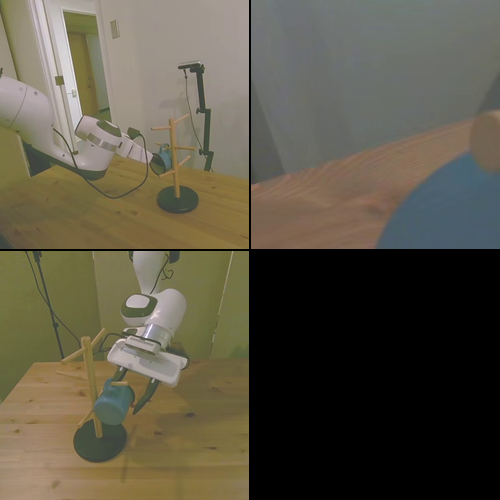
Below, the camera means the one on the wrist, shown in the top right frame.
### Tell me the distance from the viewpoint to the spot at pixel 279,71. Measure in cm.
Its depth is about 96.6 centimeters.

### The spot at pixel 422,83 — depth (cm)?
Roughly 114.8 centimeters from the viewpoint.

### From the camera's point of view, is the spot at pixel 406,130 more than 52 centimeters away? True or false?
true

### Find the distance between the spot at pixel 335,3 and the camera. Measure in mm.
Approximately 954 millimeters.

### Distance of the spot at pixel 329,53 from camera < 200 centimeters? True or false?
true

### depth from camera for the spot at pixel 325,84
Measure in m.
About 1.030 meters from the camera.

